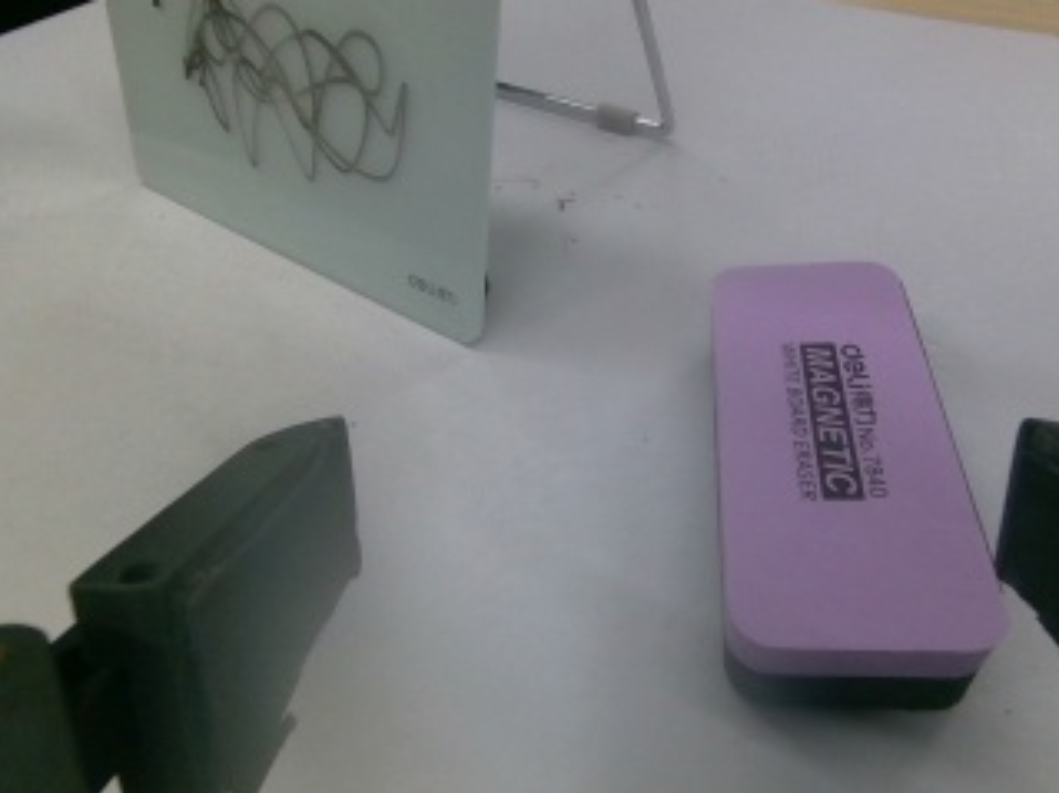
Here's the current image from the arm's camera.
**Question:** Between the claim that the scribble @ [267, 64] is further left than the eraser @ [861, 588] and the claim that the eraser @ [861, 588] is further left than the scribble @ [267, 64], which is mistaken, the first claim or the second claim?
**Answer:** the second claim

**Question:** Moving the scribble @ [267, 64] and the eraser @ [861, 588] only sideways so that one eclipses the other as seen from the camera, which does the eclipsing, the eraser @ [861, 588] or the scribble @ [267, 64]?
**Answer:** the eraser

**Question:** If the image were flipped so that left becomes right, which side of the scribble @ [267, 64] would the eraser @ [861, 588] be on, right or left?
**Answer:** left

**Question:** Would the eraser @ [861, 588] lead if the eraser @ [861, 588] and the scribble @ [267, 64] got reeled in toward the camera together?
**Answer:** yes

